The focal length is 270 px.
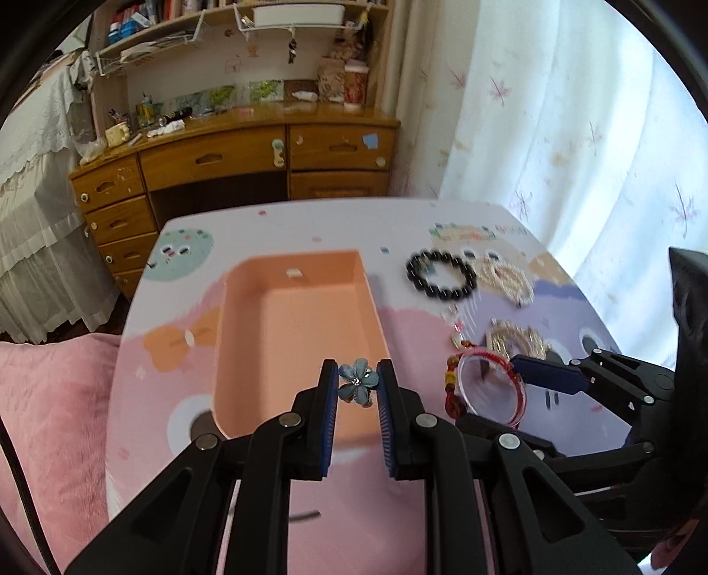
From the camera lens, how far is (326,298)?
11.31 inches

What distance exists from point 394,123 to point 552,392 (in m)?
0.82

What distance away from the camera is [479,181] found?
1.760 ft

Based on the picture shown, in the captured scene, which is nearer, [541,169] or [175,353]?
[175,353]

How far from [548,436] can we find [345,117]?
86.9 centimetres

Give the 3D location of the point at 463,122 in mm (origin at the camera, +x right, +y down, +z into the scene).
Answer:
(236, -376, 453)

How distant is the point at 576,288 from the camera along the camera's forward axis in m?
0.35

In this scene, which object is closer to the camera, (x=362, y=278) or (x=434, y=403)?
(x=434, y=403)

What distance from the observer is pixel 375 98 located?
2.784 feet

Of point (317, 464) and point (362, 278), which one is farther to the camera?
point (362, 278)

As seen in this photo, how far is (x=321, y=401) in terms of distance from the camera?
0.298 ft

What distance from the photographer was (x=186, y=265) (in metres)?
0.31

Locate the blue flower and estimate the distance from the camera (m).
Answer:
(358,382), 0.129 m

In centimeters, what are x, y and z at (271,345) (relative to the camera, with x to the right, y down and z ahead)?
(-7.5, 4.2, 24.4)

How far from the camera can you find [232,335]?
21.3cm

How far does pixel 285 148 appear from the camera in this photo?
0.71 m

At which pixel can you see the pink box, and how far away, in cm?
(292, 344), 24.6 cm

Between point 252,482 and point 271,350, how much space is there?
19.5cm

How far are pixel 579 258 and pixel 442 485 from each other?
1.616 feet
